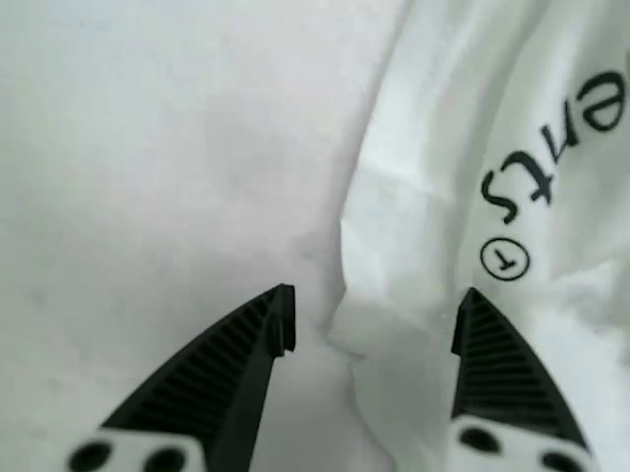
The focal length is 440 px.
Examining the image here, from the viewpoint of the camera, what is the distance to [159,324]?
15.1 cm

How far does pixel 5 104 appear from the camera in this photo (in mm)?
130

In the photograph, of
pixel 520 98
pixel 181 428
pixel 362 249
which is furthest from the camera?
pixel 362 249

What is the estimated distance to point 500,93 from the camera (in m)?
0.122

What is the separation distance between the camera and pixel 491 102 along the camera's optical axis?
0.404 feet

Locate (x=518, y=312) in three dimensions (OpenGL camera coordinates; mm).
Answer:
(63, -23, -138)

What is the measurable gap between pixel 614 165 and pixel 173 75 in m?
0.125

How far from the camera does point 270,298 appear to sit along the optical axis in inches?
4.92

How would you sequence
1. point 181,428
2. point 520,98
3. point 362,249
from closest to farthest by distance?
point 181,428
point 520,98
point 362,249

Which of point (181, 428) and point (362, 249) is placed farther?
point (362, 249)

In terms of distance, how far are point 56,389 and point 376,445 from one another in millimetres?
118

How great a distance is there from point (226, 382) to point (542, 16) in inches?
4.65

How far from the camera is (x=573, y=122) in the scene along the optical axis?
11.9 centimetres

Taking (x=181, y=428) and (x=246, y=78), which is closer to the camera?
(x=181, y=428)

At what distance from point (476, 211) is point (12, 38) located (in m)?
0.141

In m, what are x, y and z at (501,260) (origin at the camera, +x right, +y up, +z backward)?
(0.055, -0.007, -0.132)

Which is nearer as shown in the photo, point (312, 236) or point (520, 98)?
point (520, 98)

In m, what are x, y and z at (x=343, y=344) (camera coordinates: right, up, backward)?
(0.010, -0.037, -0.152)

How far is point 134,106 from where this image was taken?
0.425 ft

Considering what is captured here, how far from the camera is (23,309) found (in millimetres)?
150

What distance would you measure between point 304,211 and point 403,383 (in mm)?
70

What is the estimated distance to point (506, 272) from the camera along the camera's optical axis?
133mm

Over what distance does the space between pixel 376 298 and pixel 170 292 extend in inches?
2.68
